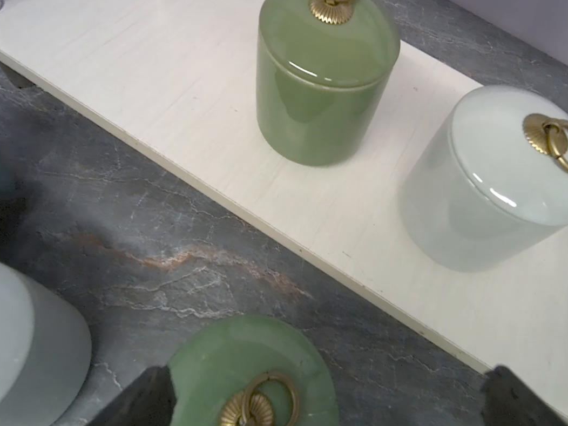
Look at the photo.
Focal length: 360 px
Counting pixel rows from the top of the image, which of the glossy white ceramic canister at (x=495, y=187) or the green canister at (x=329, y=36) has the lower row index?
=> the green canister
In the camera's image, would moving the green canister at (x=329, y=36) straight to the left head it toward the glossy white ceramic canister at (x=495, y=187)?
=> no
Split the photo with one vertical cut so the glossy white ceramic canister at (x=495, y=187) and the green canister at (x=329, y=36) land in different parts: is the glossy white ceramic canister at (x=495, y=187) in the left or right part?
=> right
